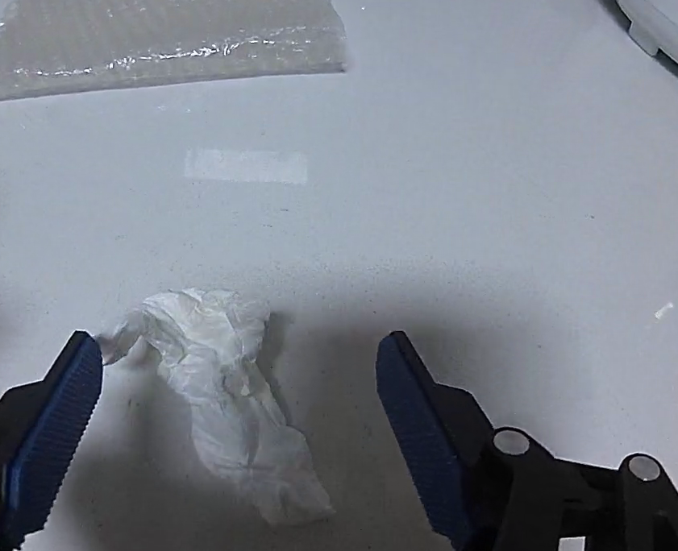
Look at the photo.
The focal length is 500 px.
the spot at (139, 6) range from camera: 26 cm
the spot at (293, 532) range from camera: 13 cm
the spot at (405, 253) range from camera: 18 cm
